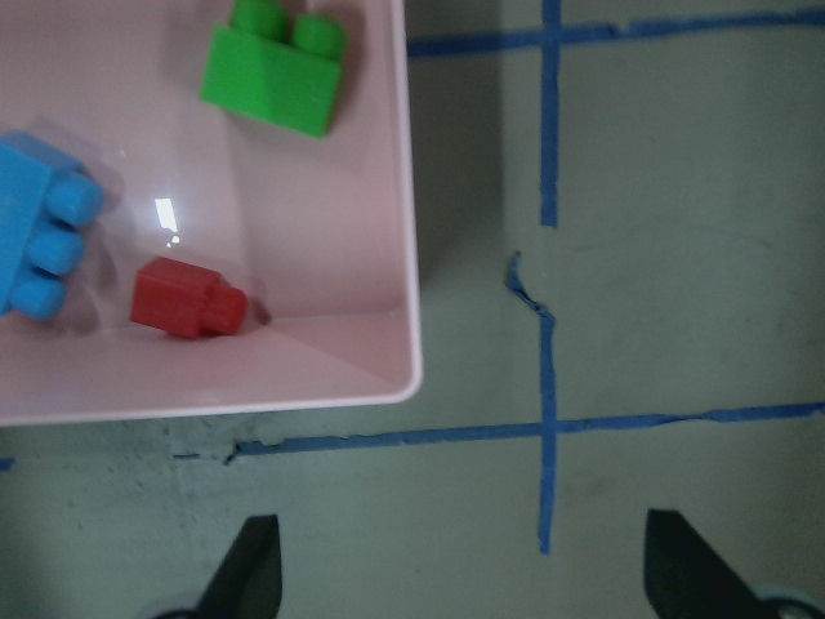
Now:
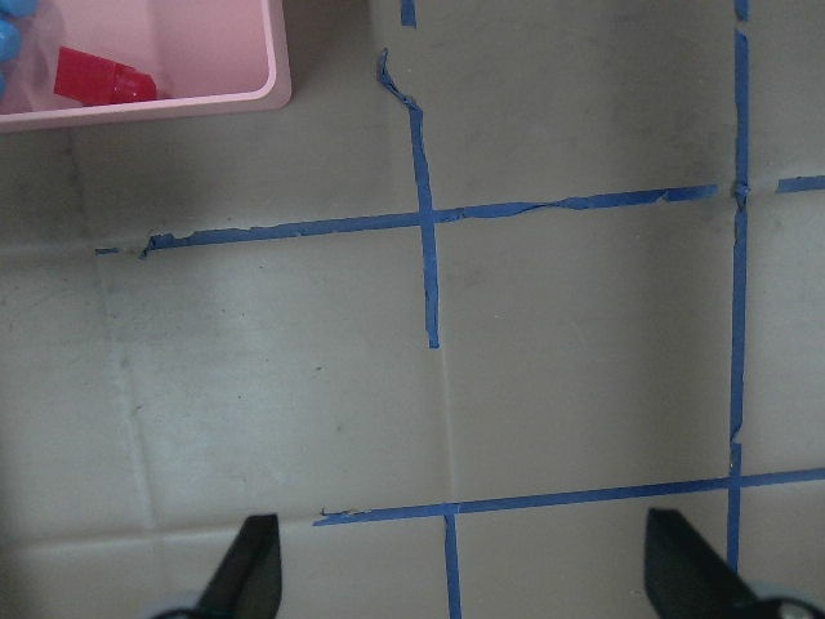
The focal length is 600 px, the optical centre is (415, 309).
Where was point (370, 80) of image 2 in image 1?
[497, 285]
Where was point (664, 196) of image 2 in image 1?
[822, 409]
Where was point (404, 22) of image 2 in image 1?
[543, 222]
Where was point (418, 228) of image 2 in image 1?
[538, 439]
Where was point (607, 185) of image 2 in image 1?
[759, 398]
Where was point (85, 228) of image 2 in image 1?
[161, 434]
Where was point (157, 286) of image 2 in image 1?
[242, 492]
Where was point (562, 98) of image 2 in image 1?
[721, 307]
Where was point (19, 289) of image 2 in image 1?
[88, 491]
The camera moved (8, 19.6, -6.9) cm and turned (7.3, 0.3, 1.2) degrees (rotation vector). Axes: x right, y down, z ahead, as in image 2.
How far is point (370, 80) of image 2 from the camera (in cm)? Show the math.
Same point in image 1: (497, 285)
Lens distortion: small
With the camera's turn undone = (497, 285) rotated by (-7.3, -0.3, -1.2) degrees = (494, 360)
Parallax in y = 360 - 80 = 280 px
Pixels from centre = 360 - 309 = 51 px
Depth = (focal length · move down - pixels from centre · move ahead) / parallax = (600 · 19.6 - 51 · (-6.9)) / 280 = (11760 - (-351.9)) / 280 = 12111.9 / 280 = 43.3 cm
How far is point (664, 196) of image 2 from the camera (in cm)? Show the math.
Same point in image 1: (822, 409)
Lens distortion: small
With the camera's turn undone = (822, 409) rotated by (-7.3, -0.3, -1.2) degrees = (832, 480)
Parallax in y = 480 - 196 = 284 px
Pixels from centre = 480 - 309 = 171 px
Depth = (focal length · move down - pixels from centre · move ahead) / parallax = (600 · 19.6 - 171 · (-6.9)) / 284 = (11760 - (-1179.9)) / 284 = 12939.9 / 284 = 45.6 cm
